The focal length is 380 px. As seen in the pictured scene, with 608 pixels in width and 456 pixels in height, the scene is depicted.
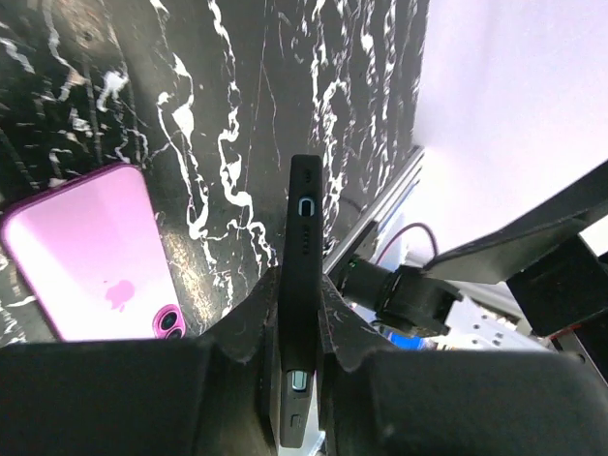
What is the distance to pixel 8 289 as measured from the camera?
174mm

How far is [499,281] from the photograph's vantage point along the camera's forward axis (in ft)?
0.730

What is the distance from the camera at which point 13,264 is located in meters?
0.173

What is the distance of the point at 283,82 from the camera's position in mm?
294

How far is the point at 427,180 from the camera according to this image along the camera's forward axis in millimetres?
748

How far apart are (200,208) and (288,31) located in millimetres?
146

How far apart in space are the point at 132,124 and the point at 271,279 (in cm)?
12.8

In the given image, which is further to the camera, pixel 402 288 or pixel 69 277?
pixel 402 288

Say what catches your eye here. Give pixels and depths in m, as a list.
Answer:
- dark phone case (305, 237): 0.118 m
- purple phone (93, 246): 0.196 m

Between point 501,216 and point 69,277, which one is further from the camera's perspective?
point 501,216

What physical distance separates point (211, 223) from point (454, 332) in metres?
0.328

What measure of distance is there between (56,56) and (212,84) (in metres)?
0.091

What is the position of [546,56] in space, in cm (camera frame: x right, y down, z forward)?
(33.4, -23.6, 51.3)

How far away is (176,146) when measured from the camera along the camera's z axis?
0.751 feet

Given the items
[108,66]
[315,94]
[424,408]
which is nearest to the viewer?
[424,408]

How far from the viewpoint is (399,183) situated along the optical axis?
649 millimetres

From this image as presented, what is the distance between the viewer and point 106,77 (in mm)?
180

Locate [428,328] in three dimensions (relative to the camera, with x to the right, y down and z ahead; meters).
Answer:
(0.149, 0.121, 0.450)
